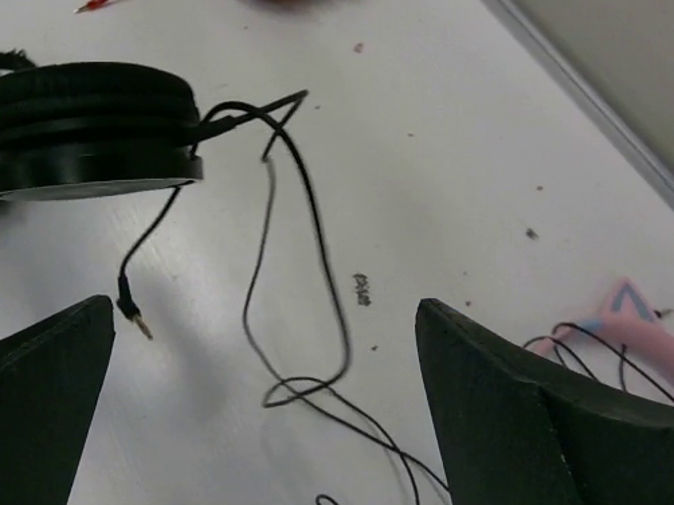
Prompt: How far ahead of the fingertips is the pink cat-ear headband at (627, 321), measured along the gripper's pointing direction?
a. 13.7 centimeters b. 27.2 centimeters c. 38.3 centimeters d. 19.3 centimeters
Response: a.

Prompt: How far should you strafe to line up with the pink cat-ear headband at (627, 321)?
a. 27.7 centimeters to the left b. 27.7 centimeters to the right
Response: b.

